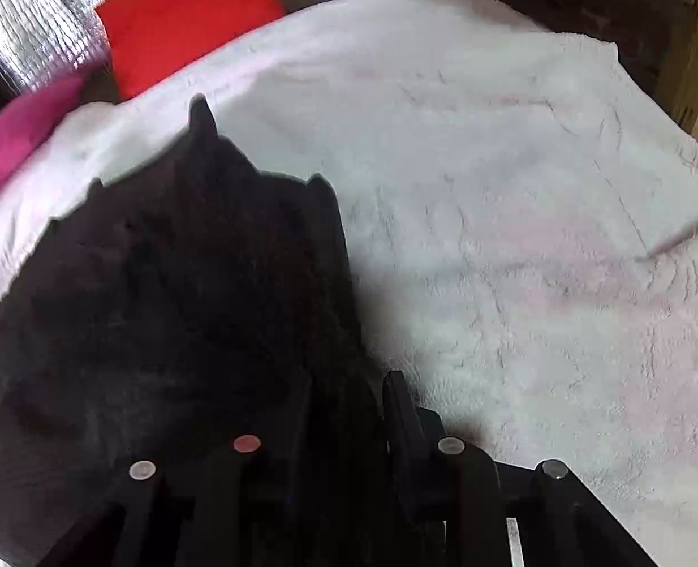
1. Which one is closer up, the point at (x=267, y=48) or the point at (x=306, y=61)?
The point at (x=306, y=61).
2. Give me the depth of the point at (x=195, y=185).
16.8 cm.
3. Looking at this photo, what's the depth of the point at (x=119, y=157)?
36.1 cm.
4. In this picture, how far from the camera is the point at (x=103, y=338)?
14.1 cm.
